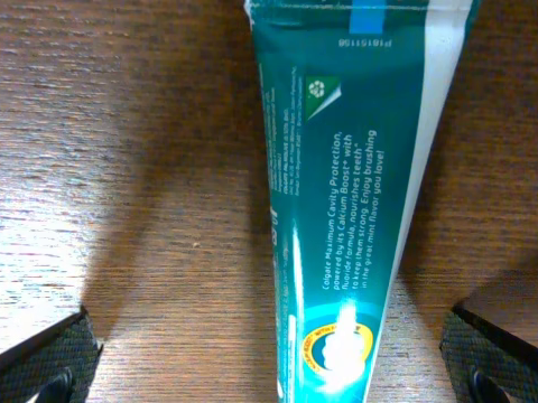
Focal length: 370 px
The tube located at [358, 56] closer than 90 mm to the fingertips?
yes
